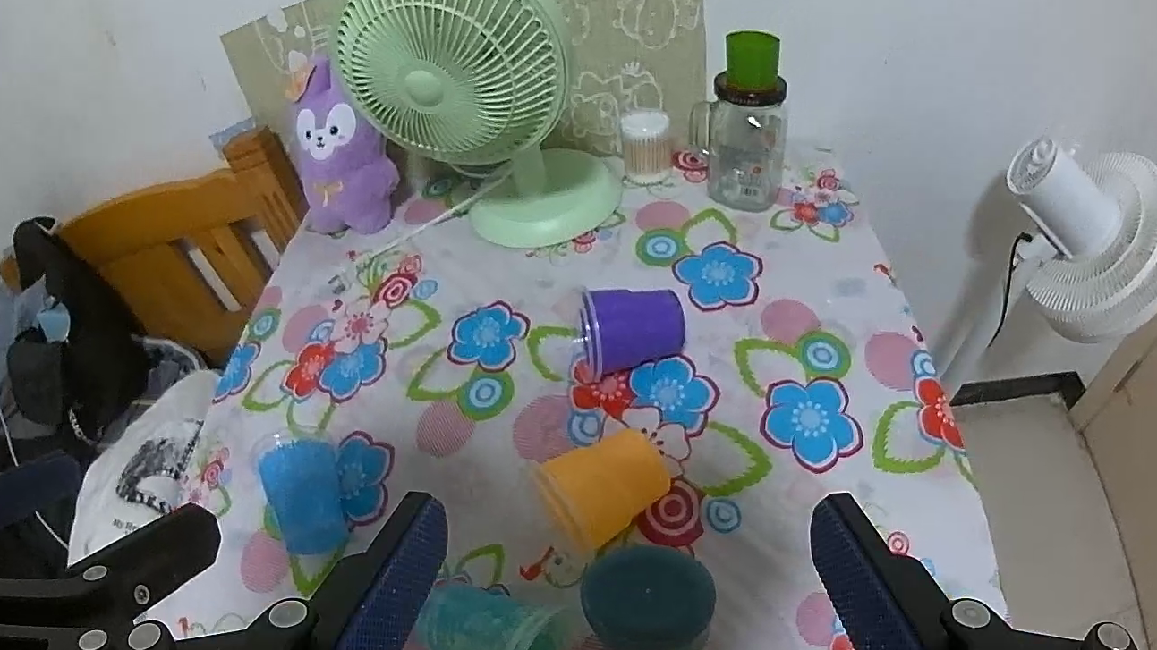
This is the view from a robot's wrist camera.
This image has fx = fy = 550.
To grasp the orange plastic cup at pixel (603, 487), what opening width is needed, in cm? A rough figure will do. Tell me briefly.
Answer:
Just about 6 cm.
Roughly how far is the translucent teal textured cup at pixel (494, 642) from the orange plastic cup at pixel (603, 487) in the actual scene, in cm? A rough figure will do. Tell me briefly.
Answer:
Looks like 11 cm.
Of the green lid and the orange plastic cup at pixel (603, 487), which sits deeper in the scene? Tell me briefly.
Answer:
My answer is the green lid.
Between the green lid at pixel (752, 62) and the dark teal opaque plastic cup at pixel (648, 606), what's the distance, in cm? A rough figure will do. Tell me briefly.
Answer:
My estimate is 46 cm.
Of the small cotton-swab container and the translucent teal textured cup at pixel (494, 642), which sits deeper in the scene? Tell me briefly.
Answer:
That's the small cotton-swab container.
